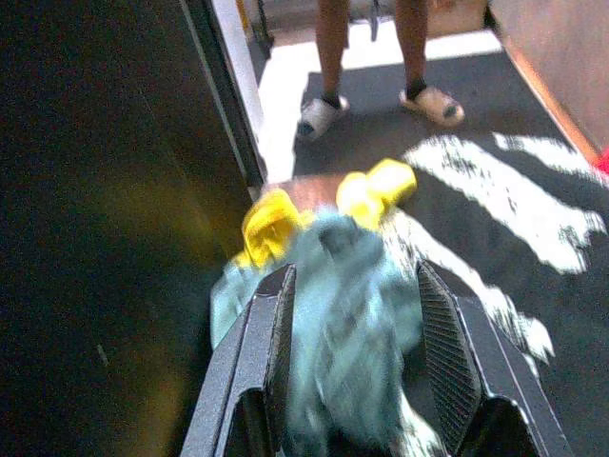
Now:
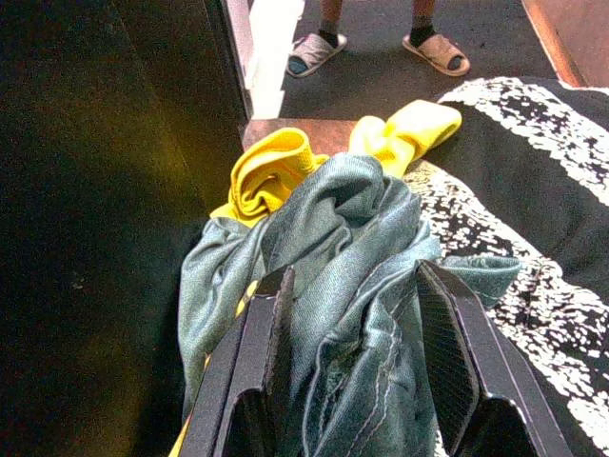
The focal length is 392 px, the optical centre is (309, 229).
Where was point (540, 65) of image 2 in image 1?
[531, 106]
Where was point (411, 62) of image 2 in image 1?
[409, 114]
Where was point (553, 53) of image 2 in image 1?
[541, 92]
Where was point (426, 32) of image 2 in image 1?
[420, 86]
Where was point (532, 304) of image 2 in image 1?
hidden
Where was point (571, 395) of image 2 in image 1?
hidden
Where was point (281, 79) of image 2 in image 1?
[291, 141]
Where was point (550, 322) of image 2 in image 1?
hidden
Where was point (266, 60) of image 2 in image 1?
[277, 126]
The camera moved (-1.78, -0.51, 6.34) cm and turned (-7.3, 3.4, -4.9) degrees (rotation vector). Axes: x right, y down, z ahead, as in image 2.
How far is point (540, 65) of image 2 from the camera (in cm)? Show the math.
Match in image 1: (531, 106)
Lens distortion: small
Corrected for the turn = (531, 106) rotated by (7.3, -3.4, 4.9) degrees = (522, 73)
Shift in x = 522 − 540 = -18 px
Pixels from centre = 522 − 309 = 213 px
Depth = (focal length × move right − pixels from centre × move ahead) ÷ shift = (392 × (-1.78) − 213 × 6.34) ÷ (-18) = (-697.76 − 1350.42) ÷ (-18) = -2048.18 ÷ (-18) = 113.8 cm
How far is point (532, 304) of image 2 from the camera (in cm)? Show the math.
Match in image 1: hidden, so can't triangulate
Depth by eye ≈ 14.6 cm
